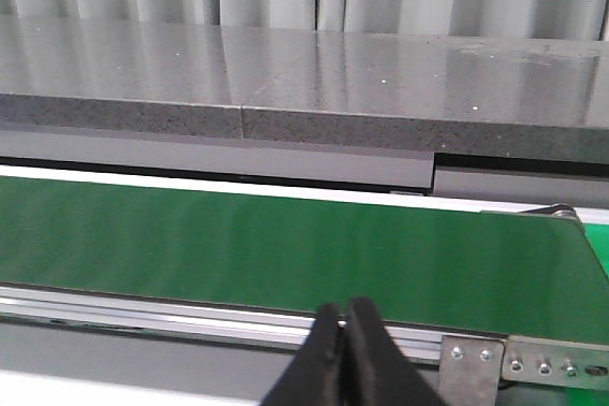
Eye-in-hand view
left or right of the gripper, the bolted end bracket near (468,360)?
Right
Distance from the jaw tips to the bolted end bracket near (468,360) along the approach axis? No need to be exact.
6in
